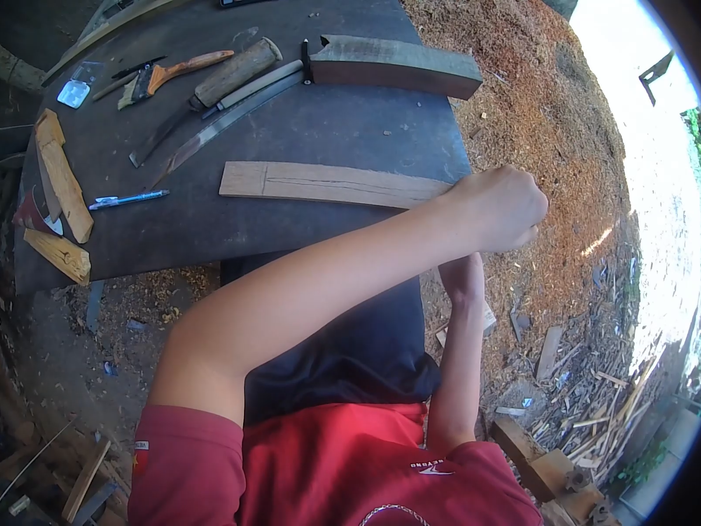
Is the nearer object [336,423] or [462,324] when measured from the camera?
[336,423]

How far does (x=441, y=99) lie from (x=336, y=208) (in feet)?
0.620

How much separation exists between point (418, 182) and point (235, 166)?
0.578ft

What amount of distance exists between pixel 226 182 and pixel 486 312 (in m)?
1.033

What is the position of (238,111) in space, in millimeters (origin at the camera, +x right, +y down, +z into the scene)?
(-118, -167, 242)

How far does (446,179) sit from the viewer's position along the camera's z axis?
0.852 feet

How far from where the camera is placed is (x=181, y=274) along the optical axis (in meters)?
0.908

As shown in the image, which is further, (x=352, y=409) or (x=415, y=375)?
(x=415, y=375)

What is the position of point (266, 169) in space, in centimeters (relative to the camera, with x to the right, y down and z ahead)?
(-7.7, -8.9, 23.5)

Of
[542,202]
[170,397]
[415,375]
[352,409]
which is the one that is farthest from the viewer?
[415,375]

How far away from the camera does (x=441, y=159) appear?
0.854 ft

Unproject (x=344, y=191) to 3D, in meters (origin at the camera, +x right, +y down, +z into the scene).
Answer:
(-0.005, -0.065, 0.240)

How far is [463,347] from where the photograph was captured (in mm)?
403

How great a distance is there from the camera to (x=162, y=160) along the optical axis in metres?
0.233

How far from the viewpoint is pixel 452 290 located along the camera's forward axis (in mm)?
439

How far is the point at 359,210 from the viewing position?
253 mm

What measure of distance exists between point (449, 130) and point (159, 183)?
0.327 m

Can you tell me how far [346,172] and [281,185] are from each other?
61 millimetres

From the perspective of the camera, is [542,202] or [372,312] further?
[372,312]

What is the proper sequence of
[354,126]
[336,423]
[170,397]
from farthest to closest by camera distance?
[336,423]
[354,126]
[170,397]

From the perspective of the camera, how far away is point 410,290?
39.8 cm

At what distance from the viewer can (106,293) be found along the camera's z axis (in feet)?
2.806

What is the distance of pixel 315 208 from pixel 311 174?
3.2cm
